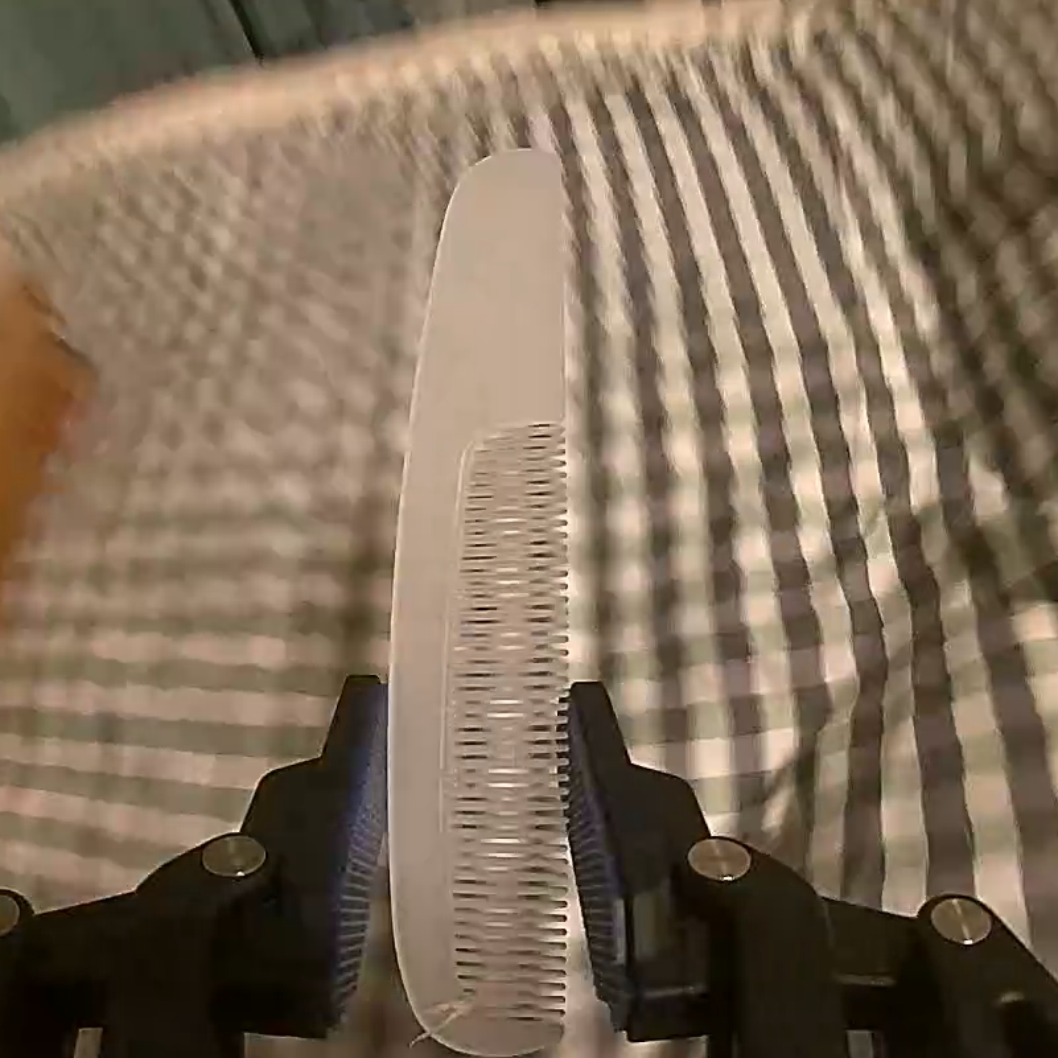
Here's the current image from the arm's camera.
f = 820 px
Tell me how wide the white comb at <489, 531> is.
Looks like 2.6 centimetres.
